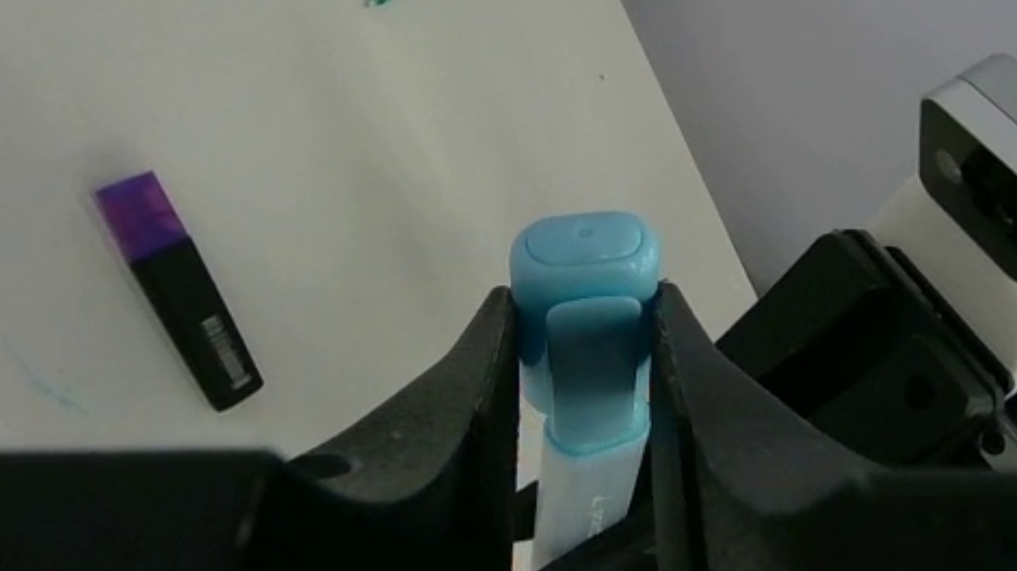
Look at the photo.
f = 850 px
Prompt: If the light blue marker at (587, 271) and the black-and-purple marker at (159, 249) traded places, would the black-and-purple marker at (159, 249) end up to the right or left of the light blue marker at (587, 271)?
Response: right

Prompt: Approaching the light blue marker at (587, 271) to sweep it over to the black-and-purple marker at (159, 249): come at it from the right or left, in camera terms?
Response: right

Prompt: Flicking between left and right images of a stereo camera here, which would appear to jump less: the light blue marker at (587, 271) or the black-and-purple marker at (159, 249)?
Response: the black-and-purple marker

